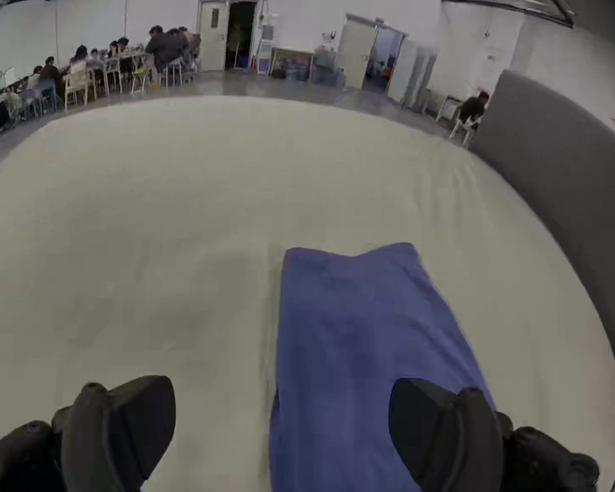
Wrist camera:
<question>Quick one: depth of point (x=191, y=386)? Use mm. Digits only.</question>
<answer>132</answer>
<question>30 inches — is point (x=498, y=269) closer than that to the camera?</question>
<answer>yes</answer>
